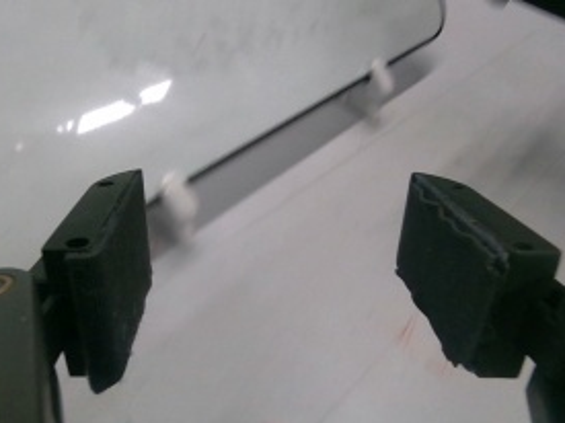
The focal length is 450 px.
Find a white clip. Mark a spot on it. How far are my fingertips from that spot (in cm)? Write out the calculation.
Where the fingertips would meet: pixel (268, 227), depth ≈ 10.8 cm
White clip: pixel (179, 202), depth ≈ 20.1 cm
Ahead = object depth − fingertip depth = 20.1 − 10.8 = 9.3 cm
Right of the fingertips ≈ -3.6 cm
Down from the fingertips ≈ -1.5 cm
Straight-line distance = √(ahead² + right² + down²) = √(9.3² + (-3.6)² + (-1.5)²) = 10.1 cm
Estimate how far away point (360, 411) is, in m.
0.185
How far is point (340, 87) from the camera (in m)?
0.271
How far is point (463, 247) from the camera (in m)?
0.088
